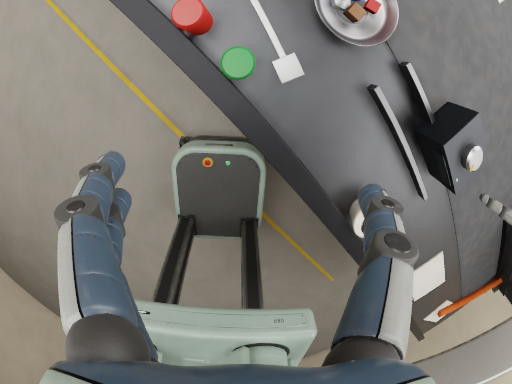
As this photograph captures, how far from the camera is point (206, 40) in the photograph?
39.4 centimetres

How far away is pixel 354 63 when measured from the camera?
0.42 m

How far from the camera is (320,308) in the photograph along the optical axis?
2258 mm

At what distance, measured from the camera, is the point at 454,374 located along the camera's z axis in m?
0.17

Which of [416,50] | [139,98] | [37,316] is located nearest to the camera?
[416,50]

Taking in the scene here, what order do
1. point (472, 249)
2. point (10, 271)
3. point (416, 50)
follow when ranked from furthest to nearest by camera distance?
point (10, 271)
point (472, 249)
point (416, 50)

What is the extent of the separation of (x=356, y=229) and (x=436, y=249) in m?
0.48

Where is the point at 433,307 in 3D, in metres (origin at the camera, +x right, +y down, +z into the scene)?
(0.979, 0.637, 0.965)

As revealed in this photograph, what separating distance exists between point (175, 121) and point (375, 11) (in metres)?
1.18

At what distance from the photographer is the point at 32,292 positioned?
2.24 m

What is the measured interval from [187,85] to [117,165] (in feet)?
4.15

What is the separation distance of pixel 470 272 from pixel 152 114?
1955 mm

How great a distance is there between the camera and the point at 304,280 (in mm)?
2000

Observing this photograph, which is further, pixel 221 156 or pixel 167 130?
pixel 167 130

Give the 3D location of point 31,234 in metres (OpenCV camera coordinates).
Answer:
(-2.316, 0.438, 1.687)

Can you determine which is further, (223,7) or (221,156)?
(221,156)

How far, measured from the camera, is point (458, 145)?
38.7cm

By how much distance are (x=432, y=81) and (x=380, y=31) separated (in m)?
0.19

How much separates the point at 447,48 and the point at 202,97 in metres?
1.16

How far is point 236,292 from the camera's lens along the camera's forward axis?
204.6 centimetres

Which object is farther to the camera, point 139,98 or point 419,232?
point 139,98

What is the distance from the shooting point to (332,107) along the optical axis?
46.9cm

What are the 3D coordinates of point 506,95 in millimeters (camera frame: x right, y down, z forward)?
(796, -307, 418)
